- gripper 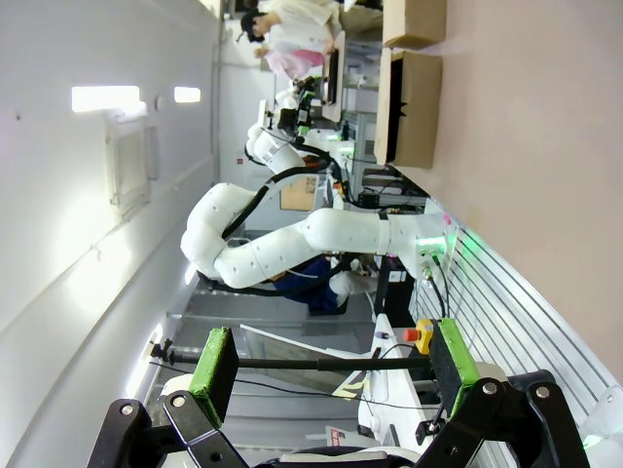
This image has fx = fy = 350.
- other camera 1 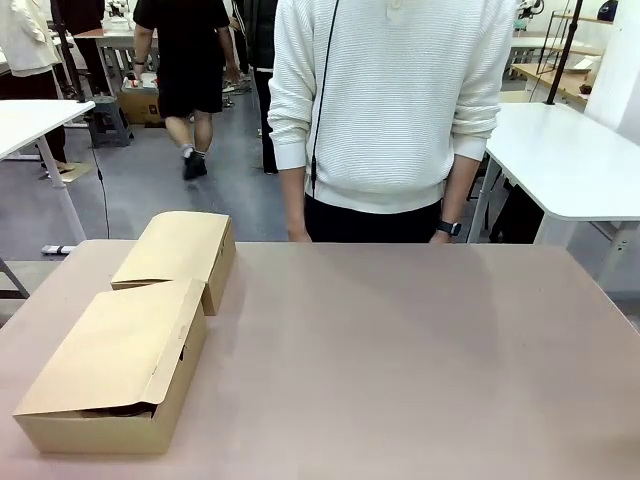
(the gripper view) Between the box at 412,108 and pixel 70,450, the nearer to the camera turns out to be the box at 412,108.
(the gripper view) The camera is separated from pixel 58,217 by 1.82 m.
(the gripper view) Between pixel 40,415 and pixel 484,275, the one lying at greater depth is pixel 40,415.
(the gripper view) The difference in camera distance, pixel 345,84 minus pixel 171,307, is -1.76 m.
